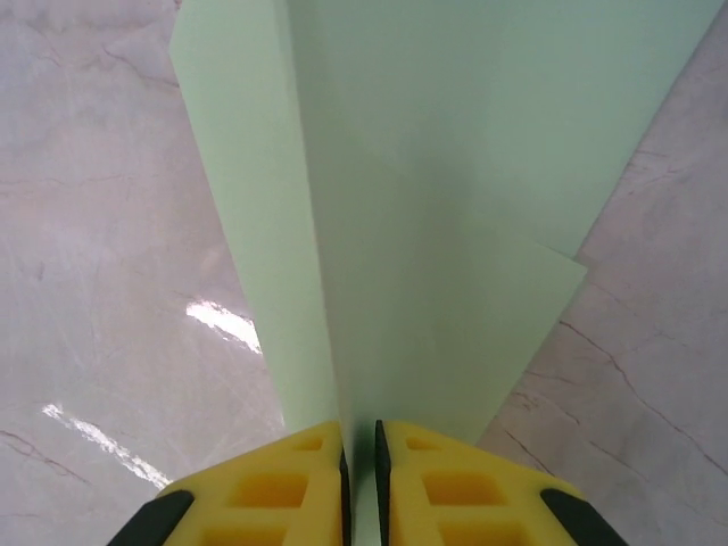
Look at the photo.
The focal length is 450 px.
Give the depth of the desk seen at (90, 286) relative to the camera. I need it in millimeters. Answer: 112 mm
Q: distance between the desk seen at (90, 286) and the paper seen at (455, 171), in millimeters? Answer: 94 mm
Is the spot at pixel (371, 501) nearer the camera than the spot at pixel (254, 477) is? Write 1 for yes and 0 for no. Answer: 0
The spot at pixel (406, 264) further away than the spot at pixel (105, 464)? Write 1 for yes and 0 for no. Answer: 0
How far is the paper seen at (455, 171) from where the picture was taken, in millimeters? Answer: 83 mm
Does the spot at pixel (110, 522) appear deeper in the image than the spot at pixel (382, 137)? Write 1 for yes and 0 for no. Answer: 1
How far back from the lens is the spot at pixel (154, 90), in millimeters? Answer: 101 mm
